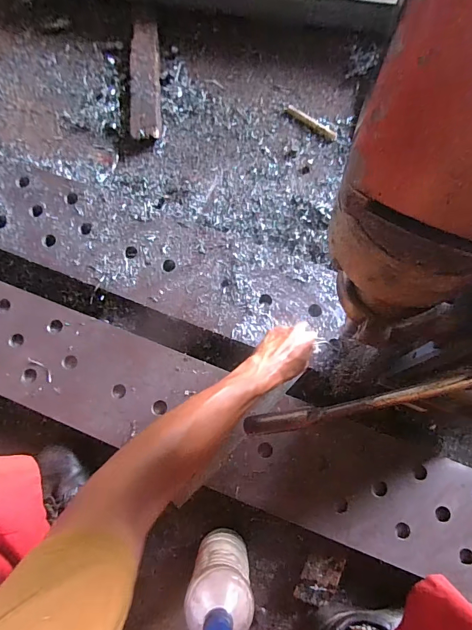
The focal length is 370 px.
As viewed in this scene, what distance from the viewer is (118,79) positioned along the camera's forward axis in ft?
3.256

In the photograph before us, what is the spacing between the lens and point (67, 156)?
3.027 ft

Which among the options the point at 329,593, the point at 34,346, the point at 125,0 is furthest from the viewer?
the point at 125,0

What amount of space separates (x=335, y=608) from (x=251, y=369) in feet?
1.567

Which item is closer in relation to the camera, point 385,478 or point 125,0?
point 385,478

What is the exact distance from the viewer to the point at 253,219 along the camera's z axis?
86.7 cm

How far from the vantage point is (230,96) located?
3.265ft

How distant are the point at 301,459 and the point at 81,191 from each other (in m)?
0.671

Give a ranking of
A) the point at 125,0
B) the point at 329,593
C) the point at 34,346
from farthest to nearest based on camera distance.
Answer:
1. the point at 125,0
2. the point at 34,346
3. the point at 329,593

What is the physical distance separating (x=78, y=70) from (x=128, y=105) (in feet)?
0.592

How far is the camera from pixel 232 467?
23.87 inches

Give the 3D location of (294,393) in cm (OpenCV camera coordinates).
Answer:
(11.7, 16.3, 72.6)

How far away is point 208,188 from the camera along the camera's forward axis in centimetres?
86.0

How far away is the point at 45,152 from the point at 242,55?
0.543 metres

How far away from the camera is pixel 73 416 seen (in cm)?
64.7

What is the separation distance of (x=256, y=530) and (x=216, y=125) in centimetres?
91.4

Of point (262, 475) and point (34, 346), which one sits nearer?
point (262, 475)

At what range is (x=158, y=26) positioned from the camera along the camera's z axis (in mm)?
1007

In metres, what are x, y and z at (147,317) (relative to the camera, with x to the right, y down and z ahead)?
(-0.173, 0.014, 0.746)

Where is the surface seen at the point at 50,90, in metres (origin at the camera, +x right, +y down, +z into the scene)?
(-0.449, -0.531, 0.997)

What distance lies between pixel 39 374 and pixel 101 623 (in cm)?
54.2

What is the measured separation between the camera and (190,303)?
0.715m

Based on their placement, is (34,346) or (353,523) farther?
(34,346)
